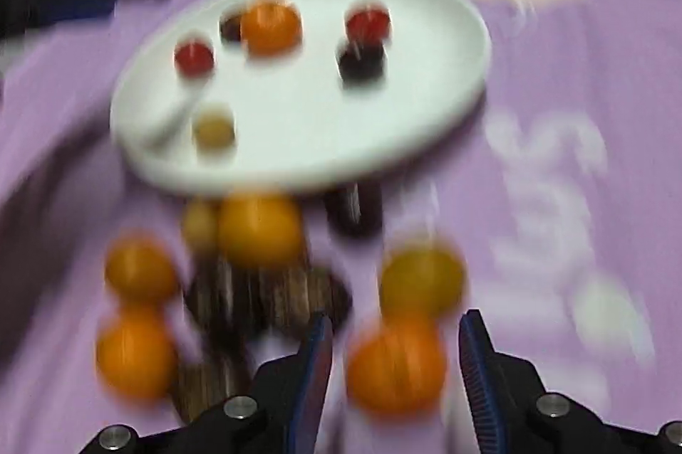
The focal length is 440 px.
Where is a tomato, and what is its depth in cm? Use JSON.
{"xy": [367, 23], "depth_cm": 28.8}
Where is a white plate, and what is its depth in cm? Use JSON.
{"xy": [307, 132], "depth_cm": 25.0}
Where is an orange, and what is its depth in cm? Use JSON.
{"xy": [137, 360], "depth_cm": 14.2}
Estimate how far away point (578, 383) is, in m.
0.160
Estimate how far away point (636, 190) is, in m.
0.219
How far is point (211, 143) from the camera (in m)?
0.231
